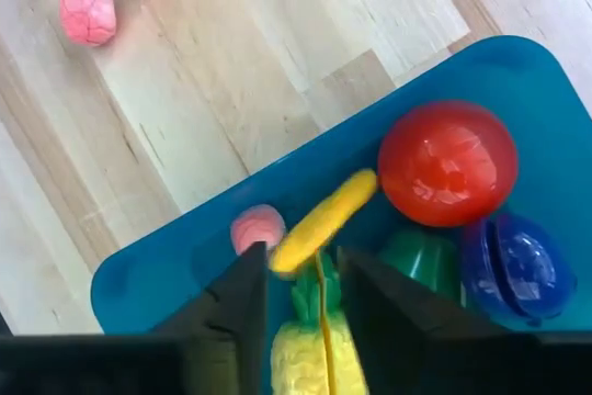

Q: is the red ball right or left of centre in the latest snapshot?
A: Right
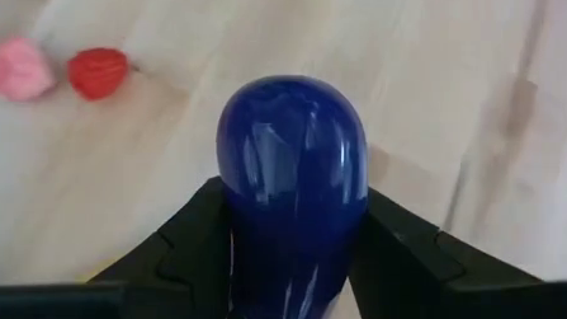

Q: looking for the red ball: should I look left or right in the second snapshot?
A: Left
